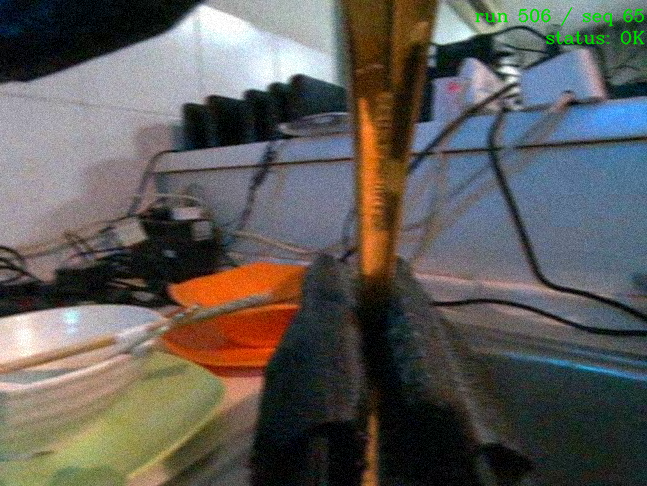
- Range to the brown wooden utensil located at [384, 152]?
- 6.5 cm
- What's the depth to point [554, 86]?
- 39.4 cm
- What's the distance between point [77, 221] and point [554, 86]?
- 79.0 cm
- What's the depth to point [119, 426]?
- 26.9 cm
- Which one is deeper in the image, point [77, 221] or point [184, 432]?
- point [77, 221]
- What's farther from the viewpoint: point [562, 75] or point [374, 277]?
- point [562, 75]
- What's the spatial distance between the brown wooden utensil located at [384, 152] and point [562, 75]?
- 41.8 cm
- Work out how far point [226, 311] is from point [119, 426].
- 10.5 cm
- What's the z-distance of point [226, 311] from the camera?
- 27.1 cm
